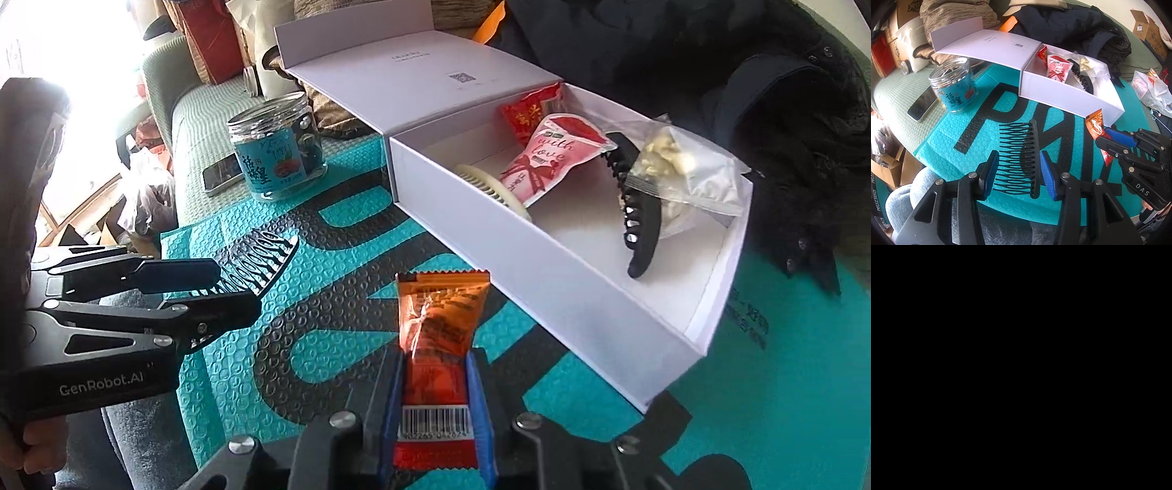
camera depth of the jar near 953,84 ... 0.15 meters
closest to lens, the teal mat near 946,143 or the packet near 1097,128 ... the packet
depth reading for pixel 983,149 ... 0.16 meters
